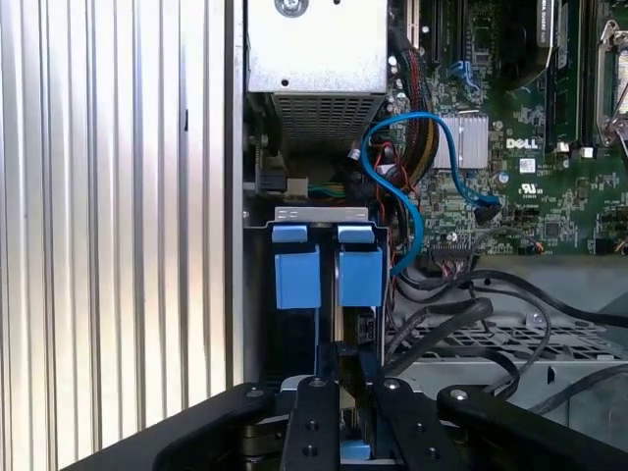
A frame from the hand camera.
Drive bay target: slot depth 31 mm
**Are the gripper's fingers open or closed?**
The gripper looks nearly closed, with its fingers close together.

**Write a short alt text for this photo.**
A gripper over the inside of an opened Dell computer with blue tabs and cables.

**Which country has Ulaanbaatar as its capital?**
Mongolia

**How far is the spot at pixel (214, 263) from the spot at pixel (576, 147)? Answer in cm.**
31

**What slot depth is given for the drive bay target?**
The slot depth given is 31 mm.

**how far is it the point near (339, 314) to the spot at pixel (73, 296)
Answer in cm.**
26

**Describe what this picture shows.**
A dark gripper reaches into an open Dell desktop computer, with a metal power supply, a green circuit board, blue tabs and several cables in view beside a ridged metallic surface.

